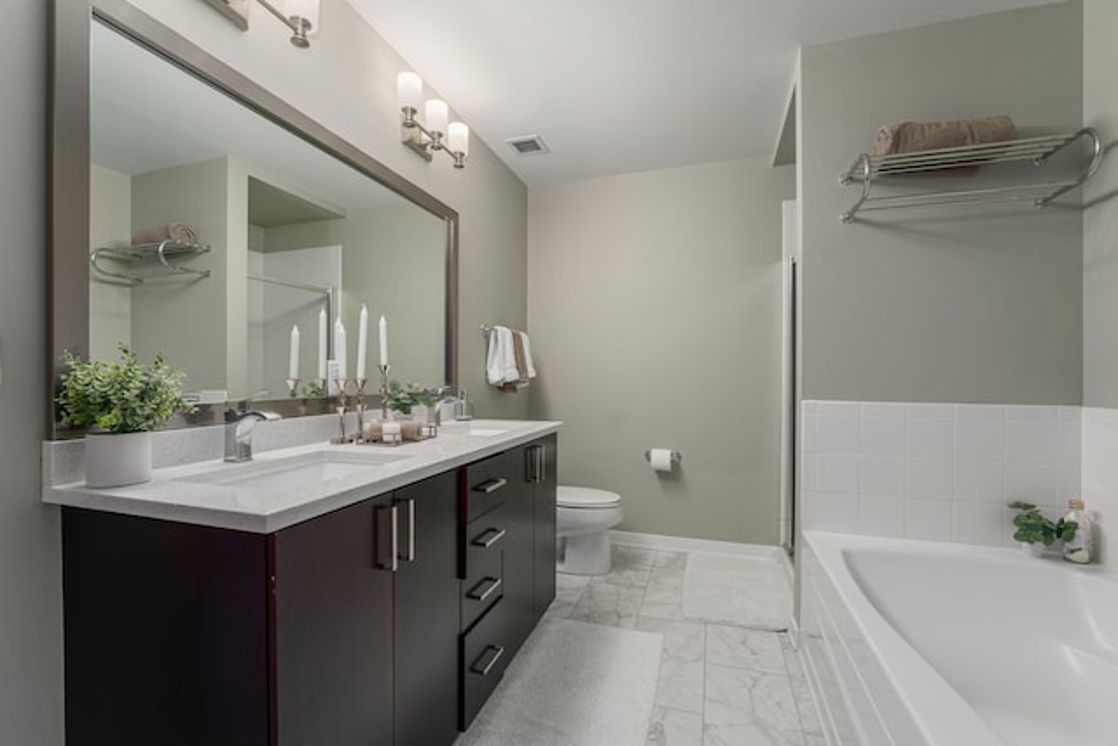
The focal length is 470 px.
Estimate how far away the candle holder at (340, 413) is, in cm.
160.6
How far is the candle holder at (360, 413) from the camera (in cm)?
162.4
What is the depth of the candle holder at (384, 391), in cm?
178.0
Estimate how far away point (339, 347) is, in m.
1.626
